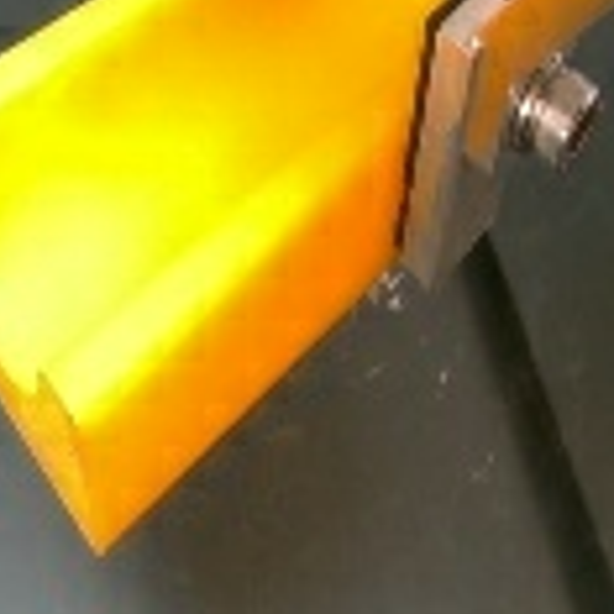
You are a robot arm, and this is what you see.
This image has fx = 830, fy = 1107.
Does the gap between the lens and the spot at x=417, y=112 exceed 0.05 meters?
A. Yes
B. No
A.

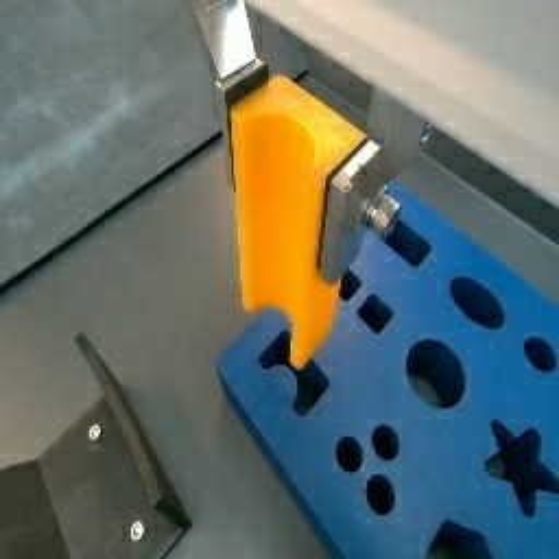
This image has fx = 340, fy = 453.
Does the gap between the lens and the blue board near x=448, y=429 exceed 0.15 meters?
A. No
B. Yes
B.

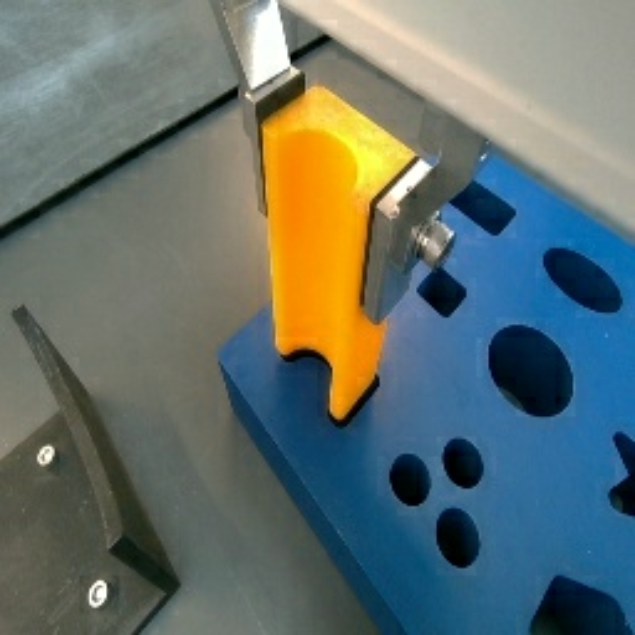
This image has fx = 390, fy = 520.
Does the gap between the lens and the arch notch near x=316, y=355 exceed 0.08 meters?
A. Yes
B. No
A.

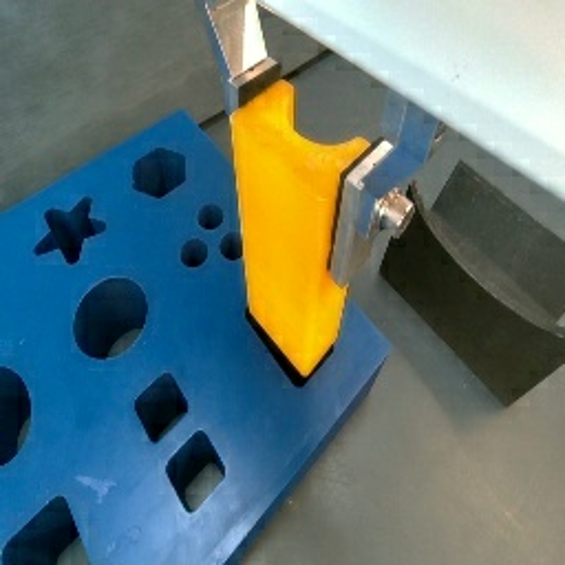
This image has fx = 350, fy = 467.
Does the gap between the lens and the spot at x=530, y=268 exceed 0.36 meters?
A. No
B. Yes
A.

